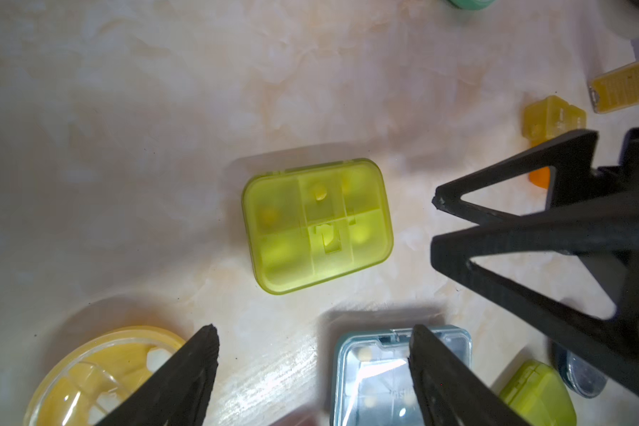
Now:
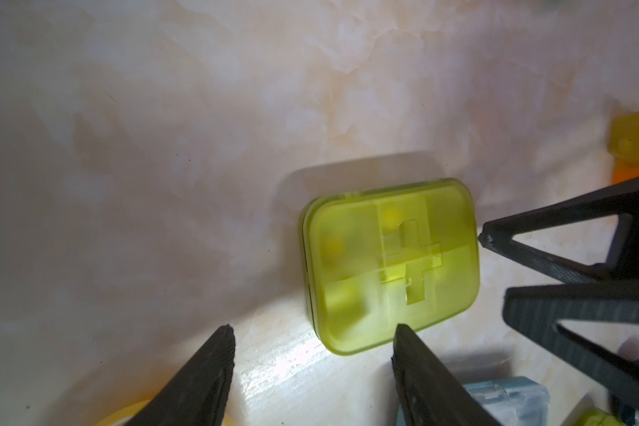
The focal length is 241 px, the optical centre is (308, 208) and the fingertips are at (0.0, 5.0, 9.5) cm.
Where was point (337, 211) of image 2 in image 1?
[265, 184]
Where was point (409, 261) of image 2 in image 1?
[327, 221]
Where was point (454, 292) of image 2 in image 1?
[370, 246]
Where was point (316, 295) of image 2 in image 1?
[254, 251]
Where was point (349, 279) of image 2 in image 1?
[276, 235]
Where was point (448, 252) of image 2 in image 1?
[362, 214]
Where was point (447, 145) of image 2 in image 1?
[368, 135]
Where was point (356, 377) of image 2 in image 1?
[290, 315]
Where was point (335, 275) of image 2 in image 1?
[266, 233]
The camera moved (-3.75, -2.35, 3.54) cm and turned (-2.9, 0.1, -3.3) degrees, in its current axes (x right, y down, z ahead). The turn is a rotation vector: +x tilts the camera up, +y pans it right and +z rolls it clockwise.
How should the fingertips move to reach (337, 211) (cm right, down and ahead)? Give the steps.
In image 1: (265, 184)
Lens distortion: small
Corrected for the turn = (265, 184) rotated by (2.9, -0.1, 3.3) degrees = (266, 169)
Shift in x = 266 - 337 = -71 px
Pixels from centre = 266 - 308 = -42 px
Depth = (focal length * move right - pixels from centre * move ahead) / shift = (241 * (-3.75) - (-42) * 3.54) / (-71) = (-903.75 - (-148.68)) / (-71) = -755.07 / (-71) = 10.6 cm
Right of the camera = (x - centre x) * depth / focal length = (337 - 308) * 10.6 / 241 = 1.3 cm
Down from the camera = (y - centre y) * depth / focal length = (211 - 208) * 10.6 / 241 = 0.1 cm
From the fingertips = (right, down, depth) - fingertips = (1.3, 0.1, 10.6) - (0.0, 5.0, 9.5) = (1.3, -4.9, 1.1) cm
Between the fingers? no
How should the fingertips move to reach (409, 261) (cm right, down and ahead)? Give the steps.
In image 1: (327, 221)
Lens distortion: small
Corrected for the turn = (327, 221) rotated by (2.9, -0.1, 3.3) degrees = (326, 210)
Shift in x = 326 - 409 = -83 px
Pixels from centre = 326 - 308 = 18 px
Depth = (focal length * move right - pixels from centre * move ahead) / shift = (241 * (-3.75) - 18 * 3.54) / (-83) = (-903.75 - 63.72) / (-83) = -967.47 / (-83) = 11.7 cm
Right of the camera = (x - centre x) * depth / focal length = (409 - 308) * 11.7 / 241 = 4.9 cm
Down from the camera = (y - centre y) * depth / focal length = (261 - 208) * 11.7 / 241 = 2.6 cm
From the fingertips = (right, down, depth) - fingertips = (4.9, 2.6, 11.7) - (0.0, 5.0, 9.5) = (4.9, -2.4, 2.2) cm
Between the fingers? no
